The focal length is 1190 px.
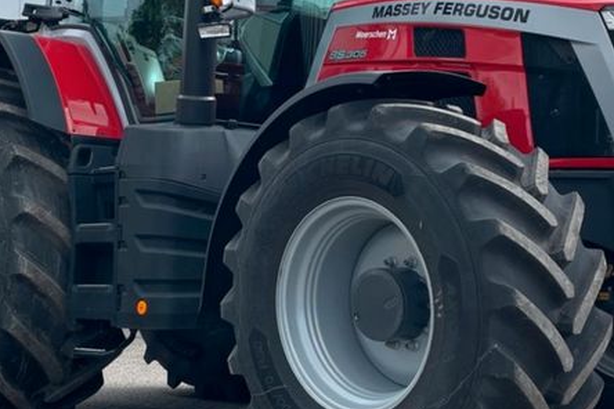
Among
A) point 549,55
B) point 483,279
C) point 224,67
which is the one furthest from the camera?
point 224,67

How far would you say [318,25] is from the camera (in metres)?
5.70

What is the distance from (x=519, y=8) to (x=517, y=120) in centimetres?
42

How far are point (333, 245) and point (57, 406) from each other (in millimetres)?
1968

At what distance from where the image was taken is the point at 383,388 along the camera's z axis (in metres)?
4.38

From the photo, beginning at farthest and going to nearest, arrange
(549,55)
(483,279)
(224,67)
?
(224,67), (549,55), (483,279)

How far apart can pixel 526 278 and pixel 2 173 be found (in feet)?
8.94

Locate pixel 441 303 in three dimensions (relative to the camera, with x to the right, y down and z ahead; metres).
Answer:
(0.44, 0.32, 3.91)

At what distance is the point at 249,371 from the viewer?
4.46m

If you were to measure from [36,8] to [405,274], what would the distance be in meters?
3.11

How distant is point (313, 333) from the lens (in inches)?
177

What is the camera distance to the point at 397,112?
415cm

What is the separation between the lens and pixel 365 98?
4.46m

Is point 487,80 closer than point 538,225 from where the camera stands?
No

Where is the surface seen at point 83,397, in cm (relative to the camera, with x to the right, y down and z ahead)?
(-109, 94, 587)

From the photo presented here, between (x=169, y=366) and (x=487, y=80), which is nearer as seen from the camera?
(x=487, y=80)

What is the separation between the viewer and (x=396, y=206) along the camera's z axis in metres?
4.09

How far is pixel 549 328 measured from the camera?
3673 millimetres

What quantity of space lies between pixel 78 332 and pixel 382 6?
205 cm

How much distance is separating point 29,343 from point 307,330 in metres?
1.51

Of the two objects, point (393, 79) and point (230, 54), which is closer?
point (393, 79)

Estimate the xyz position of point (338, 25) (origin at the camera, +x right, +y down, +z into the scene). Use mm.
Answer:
(131, -754, 4995)

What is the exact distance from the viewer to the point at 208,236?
17.1 feet
